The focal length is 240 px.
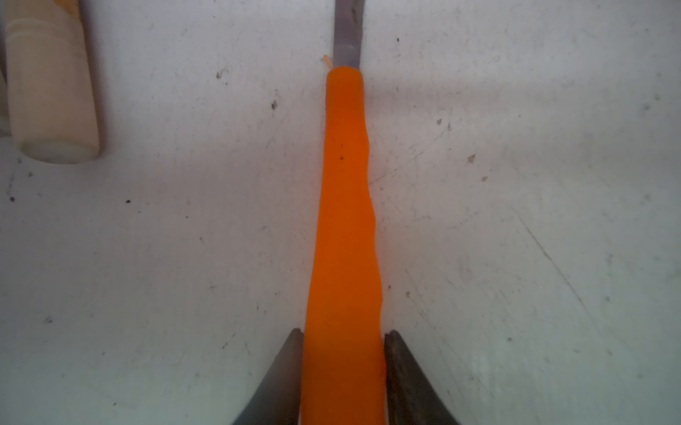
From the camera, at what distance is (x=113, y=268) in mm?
103

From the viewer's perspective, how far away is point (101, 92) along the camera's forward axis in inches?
4.44

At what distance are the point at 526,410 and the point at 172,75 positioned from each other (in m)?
0.199

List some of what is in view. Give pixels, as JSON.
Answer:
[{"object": "orange handle", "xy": [344, 220]}]

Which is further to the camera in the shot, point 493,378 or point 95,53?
point 95,53

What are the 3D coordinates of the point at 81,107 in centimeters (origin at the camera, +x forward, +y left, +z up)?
(10.1, 11.0, 4.0)

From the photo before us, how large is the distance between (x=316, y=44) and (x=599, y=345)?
163 mm

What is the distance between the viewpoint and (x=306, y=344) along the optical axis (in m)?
0.085

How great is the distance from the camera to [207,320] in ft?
0.326

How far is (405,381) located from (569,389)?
0.235 feet

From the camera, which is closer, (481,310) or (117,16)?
(481,310)

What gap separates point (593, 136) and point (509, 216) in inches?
1.85

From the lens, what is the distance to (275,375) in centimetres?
7.1

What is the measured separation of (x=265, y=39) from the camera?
4.35 inches

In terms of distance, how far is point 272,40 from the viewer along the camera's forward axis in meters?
0.110

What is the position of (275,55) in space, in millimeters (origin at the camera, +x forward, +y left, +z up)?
(109, 31, 66)

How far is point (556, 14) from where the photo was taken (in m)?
0.103
